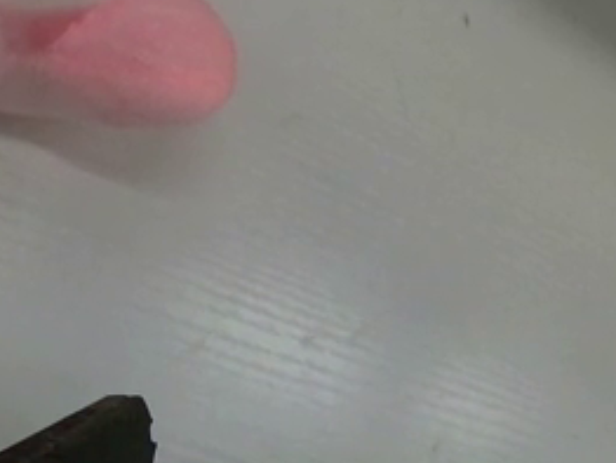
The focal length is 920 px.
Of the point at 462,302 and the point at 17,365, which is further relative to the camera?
the point at 462,302

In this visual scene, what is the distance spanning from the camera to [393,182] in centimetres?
31.8

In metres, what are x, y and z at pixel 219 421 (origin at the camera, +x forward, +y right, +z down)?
(0.285, -0.027, 0.059)

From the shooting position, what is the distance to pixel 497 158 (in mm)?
336

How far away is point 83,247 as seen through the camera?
27.5 centimetres

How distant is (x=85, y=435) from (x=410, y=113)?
0.708 ft

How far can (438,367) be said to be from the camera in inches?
12.53

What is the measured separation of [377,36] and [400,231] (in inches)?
2.63

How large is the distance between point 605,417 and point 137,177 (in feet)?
0.653

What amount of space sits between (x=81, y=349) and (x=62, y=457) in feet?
0.507

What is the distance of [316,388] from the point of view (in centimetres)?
29.9

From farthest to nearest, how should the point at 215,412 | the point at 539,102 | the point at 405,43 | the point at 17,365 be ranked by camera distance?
1. the point at 539,102
2. the point at 405,43
3. the point at 215,412
4. the point at 17,365

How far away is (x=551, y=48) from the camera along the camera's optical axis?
1.148ft

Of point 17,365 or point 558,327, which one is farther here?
point 558,327

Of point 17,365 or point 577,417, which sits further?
point 577,417

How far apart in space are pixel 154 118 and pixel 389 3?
12.2cm

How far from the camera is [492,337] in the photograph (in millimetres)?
329

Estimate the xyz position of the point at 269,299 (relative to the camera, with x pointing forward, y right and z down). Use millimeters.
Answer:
(295, -12, 22)

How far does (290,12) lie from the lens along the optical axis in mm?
307

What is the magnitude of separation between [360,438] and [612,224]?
13.7 cm

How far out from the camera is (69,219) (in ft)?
0.898

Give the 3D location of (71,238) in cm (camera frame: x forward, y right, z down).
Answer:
(27.4, -6.6, 0.3)

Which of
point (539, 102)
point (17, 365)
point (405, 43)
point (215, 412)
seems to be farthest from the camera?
point (539, 102)
